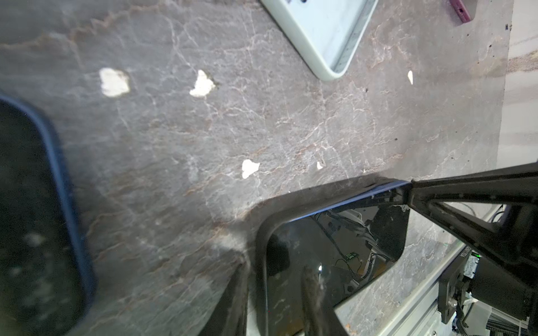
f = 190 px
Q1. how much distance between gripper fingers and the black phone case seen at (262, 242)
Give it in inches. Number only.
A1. 0.6

